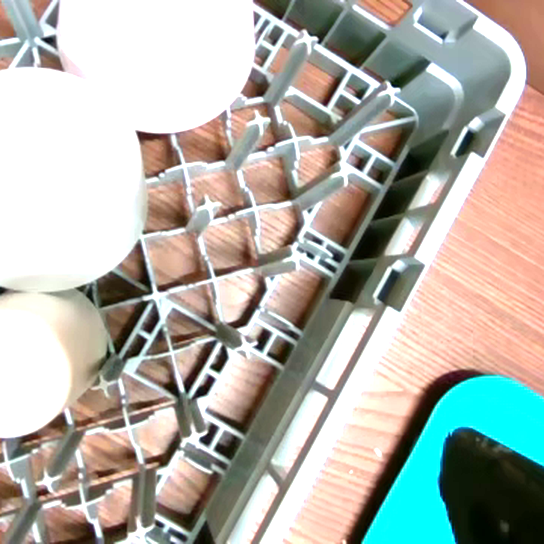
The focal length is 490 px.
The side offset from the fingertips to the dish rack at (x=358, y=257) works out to 4.0 inches right.
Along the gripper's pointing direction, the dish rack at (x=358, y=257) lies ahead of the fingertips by 9.0 inches.
